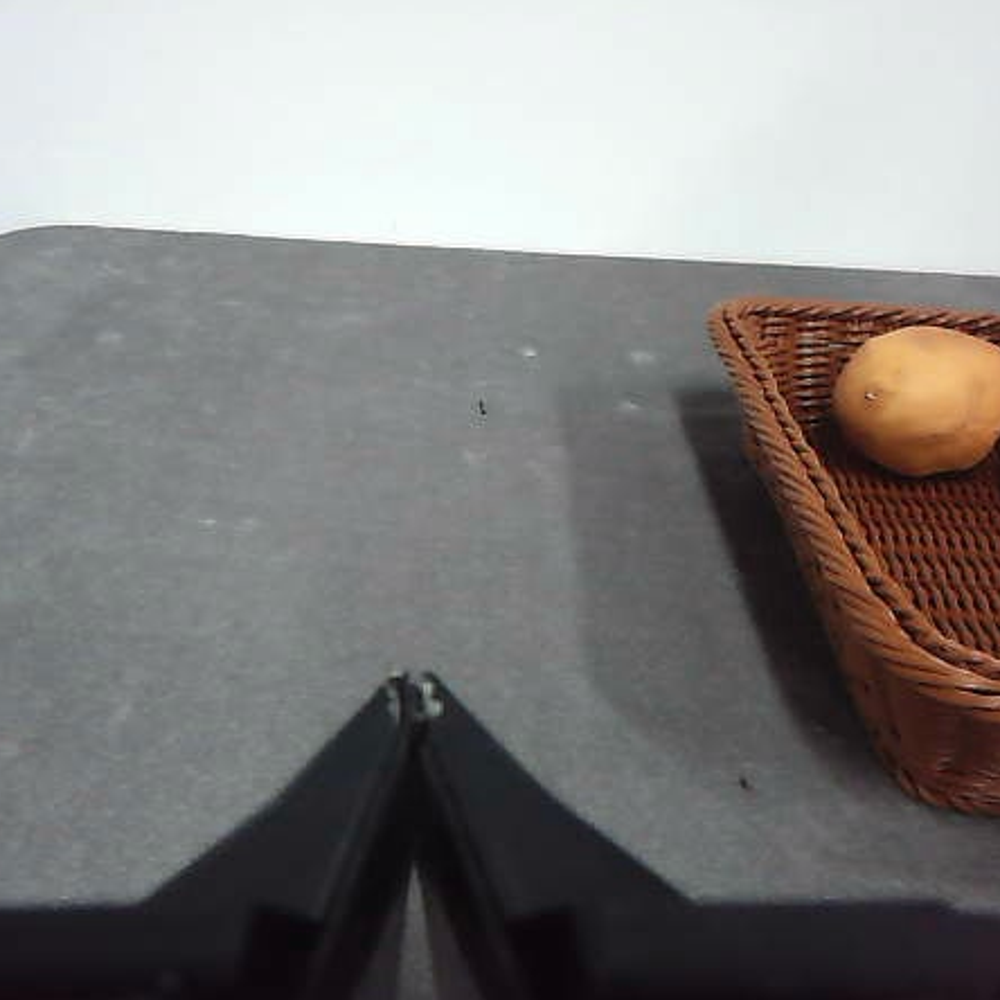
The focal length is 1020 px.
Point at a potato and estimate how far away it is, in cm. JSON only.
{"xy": [924, 399], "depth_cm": 40.8}
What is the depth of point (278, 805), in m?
0.10
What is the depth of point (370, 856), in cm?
9.4
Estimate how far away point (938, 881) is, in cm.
27.4
